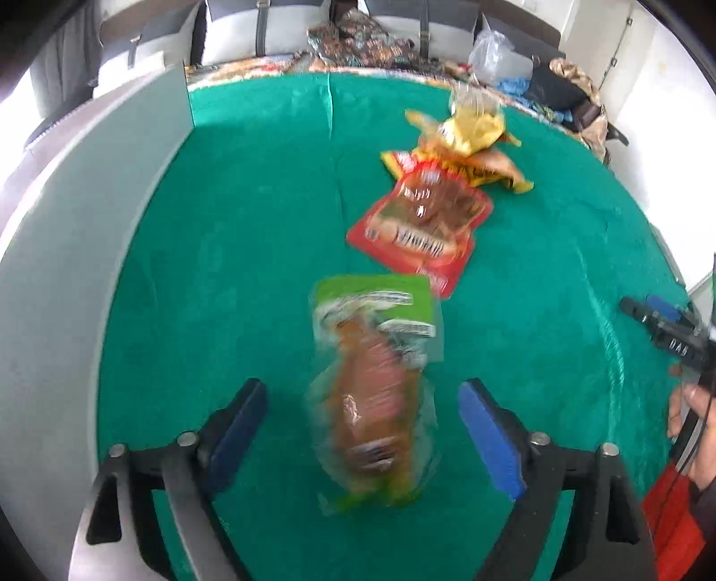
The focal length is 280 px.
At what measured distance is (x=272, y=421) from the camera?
0.12m

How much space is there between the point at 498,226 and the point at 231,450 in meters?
0.23

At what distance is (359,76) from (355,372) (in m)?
0.52

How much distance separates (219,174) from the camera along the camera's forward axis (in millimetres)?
194

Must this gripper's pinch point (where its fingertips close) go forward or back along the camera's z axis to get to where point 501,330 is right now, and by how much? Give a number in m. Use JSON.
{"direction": "forward", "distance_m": 0.023}

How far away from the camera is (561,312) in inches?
6.63

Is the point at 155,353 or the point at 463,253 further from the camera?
the point at 463,253

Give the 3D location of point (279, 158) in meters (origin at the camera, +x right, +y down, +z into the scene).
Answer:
(-0.072, -0.131, 0.210)

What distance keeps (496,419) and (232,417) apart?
3.47 inches

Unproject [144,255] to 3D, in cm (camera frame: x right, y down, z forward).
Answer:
(-15.3, -3.7, 14.8)

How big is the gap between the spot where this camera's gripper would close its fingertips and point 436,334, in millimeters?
49

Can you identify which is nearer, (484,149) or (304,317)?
(304,317)

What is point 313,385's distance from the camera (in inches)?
5.00

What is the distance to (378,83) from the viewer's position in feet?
1.18

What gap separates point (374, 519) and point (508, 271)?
0.18 metres

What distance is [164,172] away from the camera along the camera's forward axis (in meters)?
0.19

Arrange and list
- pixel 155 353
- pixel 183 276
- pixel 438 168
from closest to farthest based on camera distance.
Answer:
1. pixel 155 353
2. pixel 183 276
3. pixel 438 168

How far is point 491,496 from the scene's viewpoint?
10.6 centimetres

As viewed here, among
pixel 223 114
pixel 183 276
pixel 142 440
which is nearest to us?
pixel 142 440

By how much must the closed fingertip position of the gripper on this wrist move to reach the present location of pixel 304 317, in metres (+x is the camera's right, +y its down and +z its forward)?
(-0.029, -0.029, 0.012)

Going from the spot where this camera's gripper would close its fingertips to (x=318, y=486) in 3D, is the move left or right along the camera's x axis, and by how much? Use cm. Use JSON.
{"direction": "left", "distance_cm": 1.9}

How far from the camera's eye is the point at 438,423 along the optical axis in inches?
4.88

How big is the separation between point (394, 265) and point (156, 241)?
0.559ft

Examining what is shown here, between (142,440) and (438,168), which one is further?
(438,168)

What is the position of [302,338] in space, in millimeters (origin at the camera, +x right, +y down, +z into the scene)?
(-30, 16, 138)

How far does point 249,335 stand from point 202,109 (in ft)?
1.23

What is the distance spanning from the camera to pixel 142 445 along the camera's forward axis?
0.10 meters
